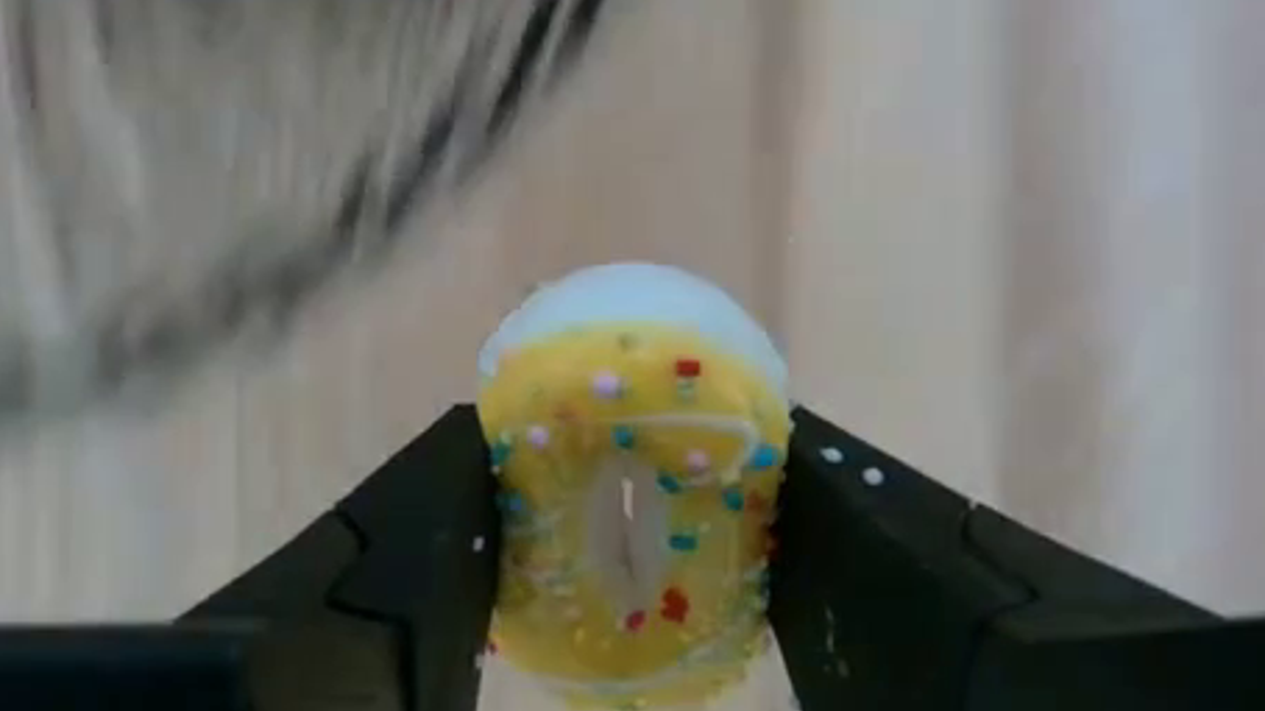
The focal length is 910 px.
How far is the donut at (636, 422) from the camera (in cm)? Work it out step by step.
Actual size ~ 2.7 cm
Edges: (500, 503), (778, 486)
Size in the image = sqrt((778 - 500)**2 + (503 - 486)**2) = 279 px
Depth = focal length * actual size / size in the image = 910 * 2.7 / 279 = 8.8 cm
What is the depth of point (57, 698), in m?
0.035
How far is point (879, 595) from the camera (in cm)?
7.1
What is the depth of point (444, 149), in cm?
15.3
